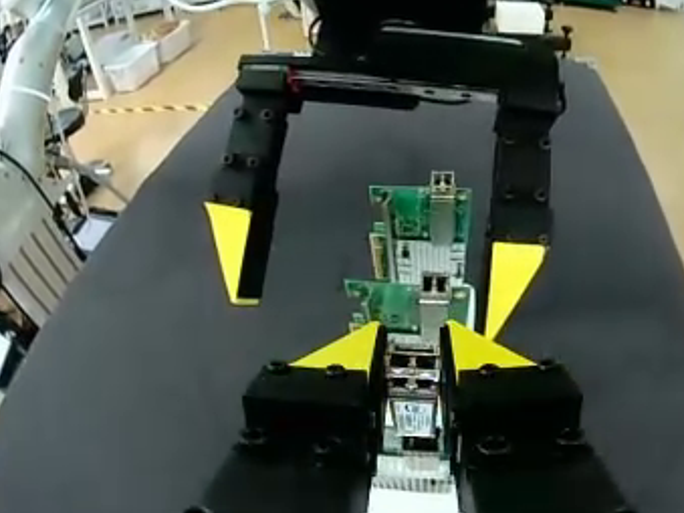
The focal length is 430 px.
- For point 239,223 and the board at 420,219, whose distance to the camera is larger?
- the board at 420,219
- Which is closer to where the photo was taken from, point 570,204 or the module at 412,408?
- the module at 412,408
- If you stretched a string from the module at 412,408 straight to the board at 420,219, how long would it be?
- around 18 centimetres
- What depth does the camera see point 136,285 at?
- around 45 centimetres
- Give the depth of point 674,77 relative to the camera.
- around 189 centimetres
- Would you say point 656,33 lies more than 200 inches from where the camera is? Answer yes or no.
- no
